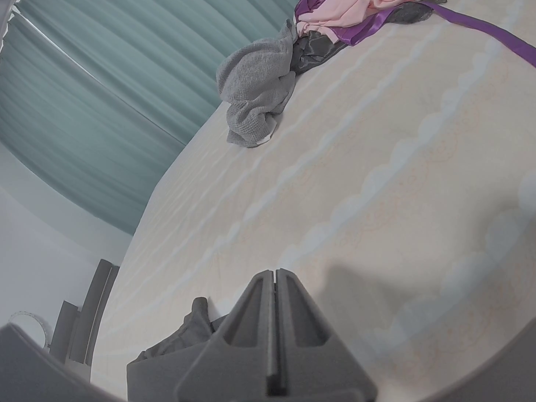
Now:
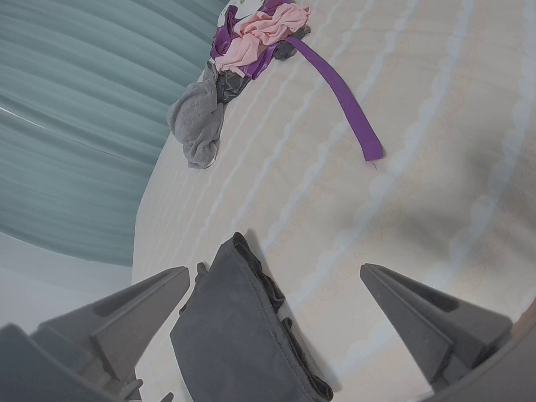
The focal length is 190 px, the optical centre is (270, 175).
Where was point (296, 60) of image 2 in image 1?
[434, 23]
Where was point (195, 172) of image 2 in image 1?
[234, 150]
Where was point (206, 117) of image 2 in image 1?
[272, 79]
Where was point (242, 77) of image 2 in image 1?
[333, 42]
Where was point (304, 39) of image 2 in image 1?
[442, 5]
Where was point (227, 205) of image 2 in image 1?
[282, 213]
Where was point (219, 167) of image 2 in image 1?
[277, 148]
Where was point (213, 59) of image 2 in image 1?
[296, 17]
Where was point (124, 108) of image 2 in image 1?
[174, 75]
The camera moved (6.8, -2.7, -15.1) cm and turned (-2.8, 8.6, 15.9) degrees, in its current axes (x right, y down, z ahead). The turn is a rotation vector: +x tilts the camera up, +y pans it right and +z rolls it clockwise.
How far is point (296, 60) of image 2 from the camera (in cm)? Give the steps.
In image 1: (434, 23)
Lens distortion: too large to triangulate
Depth ≈ 30.6 cm
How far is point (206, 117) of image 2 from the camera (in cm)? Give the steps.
In image 1: (272, 79)
Lens distortion: too large to triangulate
Depth ≈ 44.5 cm
